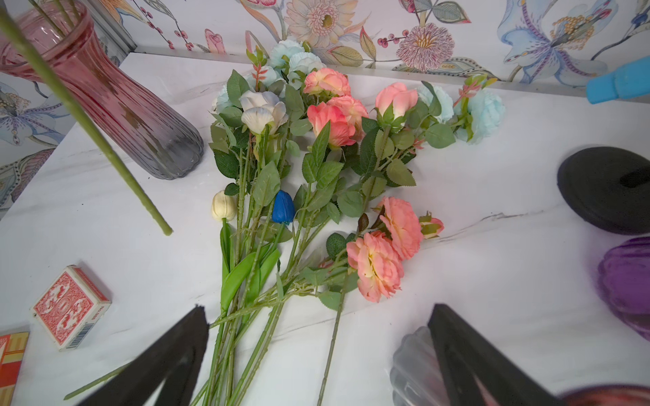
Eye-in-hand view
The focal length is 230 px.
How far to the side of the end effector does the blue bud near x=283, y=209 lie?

left by 0.050 meters

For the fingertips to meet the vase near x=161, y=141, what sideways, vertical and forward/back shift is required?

left by 0.237 meters, up by 0.002 meters and forward by 0.273 meters

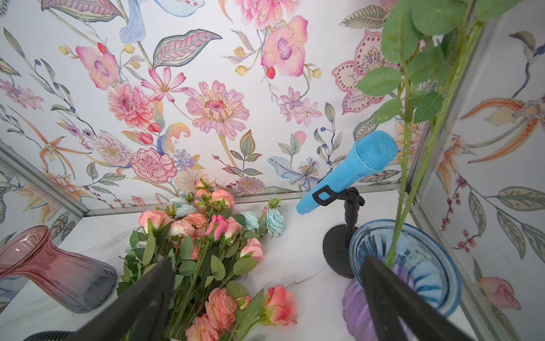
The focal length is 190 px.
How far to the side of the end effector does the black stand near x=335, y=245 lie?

right by 0.158 meters

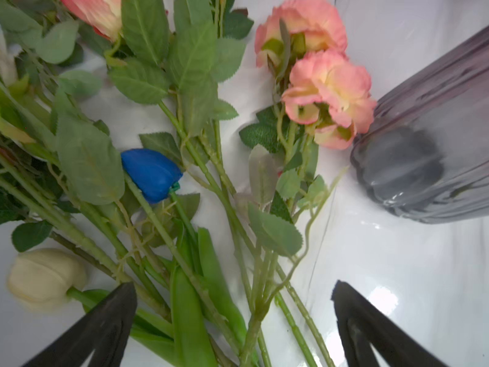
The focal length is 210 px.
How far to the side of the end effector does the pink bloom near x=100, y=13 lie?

left by 0.092 meters

